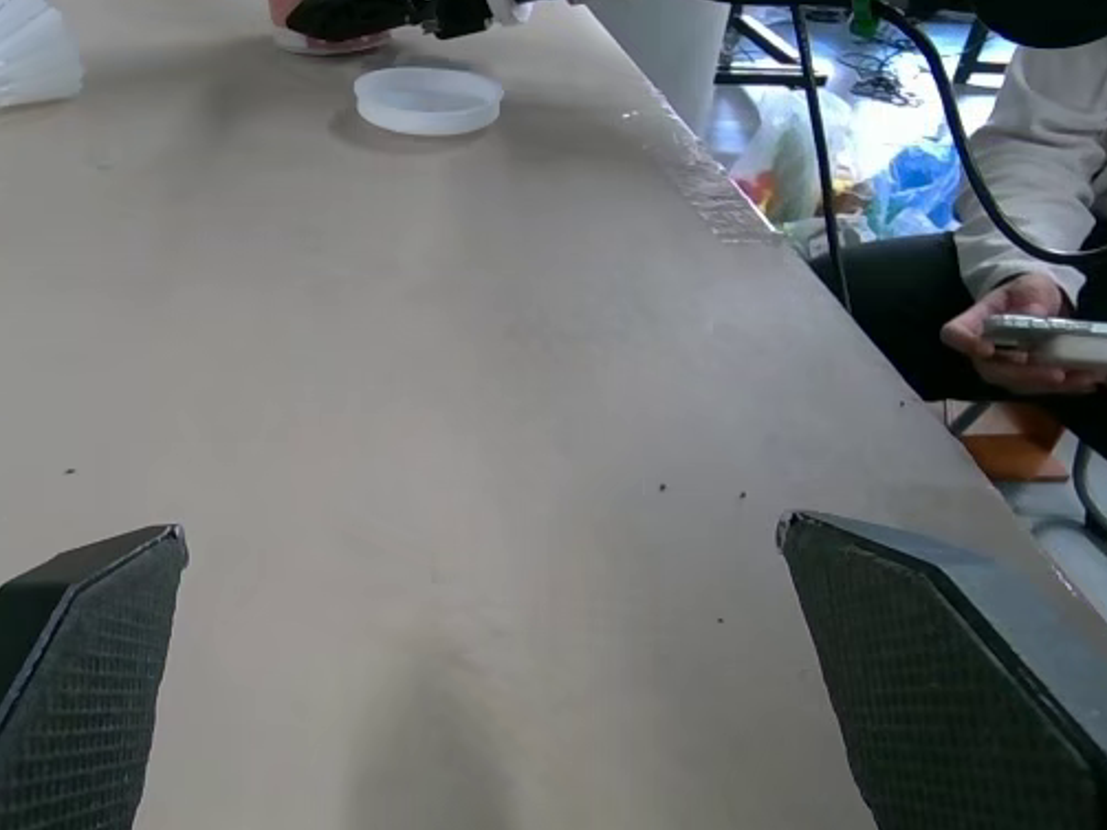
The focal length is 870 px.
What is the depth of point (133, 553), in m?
0.086
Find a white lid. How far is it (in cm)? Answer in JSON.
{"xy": [423, 102], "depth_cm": 39.3}
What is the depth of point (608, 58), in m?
0.482
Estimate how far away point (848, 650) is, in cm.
8.6
